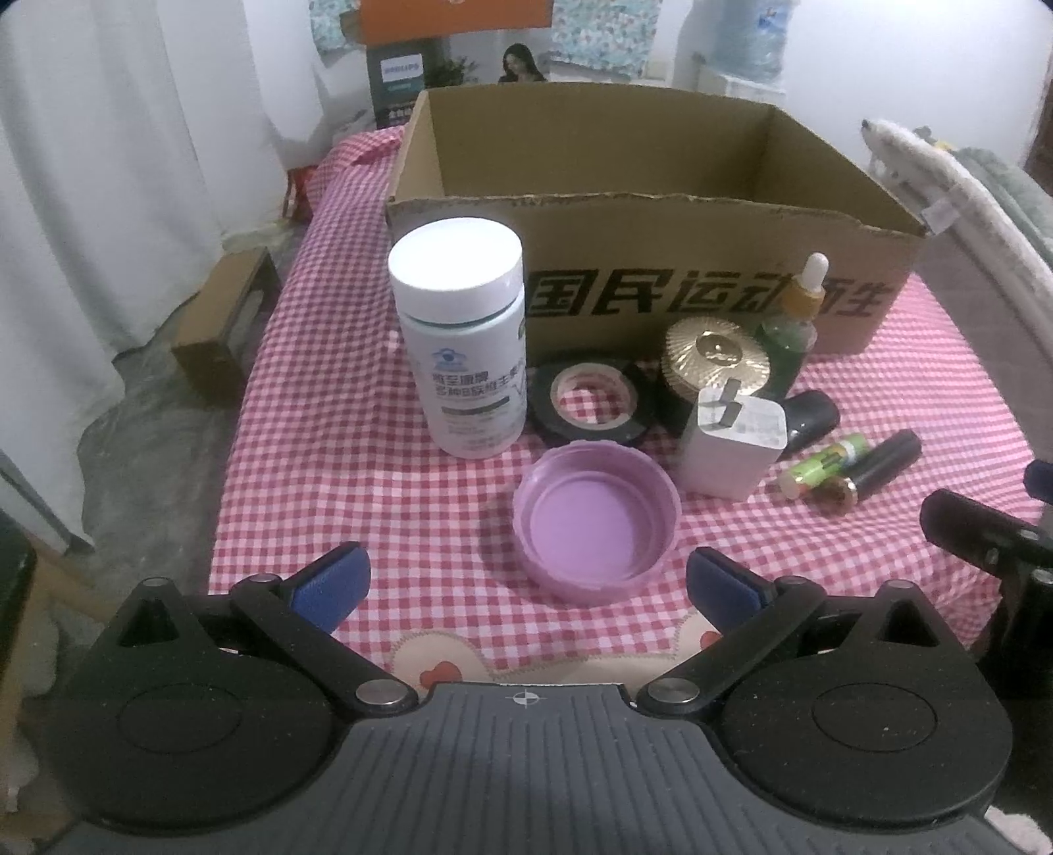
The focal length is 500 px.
> If this photo were cut into a left photo and a right photo, which one, right or left, would the green tube mostly be missing from?
A: right B: left
B
> In OpenGL-style texture coordinates with v = 0 at the bottom of the image, which has the greater v, the white-lidded jar or the green tube?
A: the green tube B: the white-lidded jar
B
> A puck slides from the green tube horizontally toward the left border of the image. Will it go over the image's central vertical line?
A: no B: yes
B
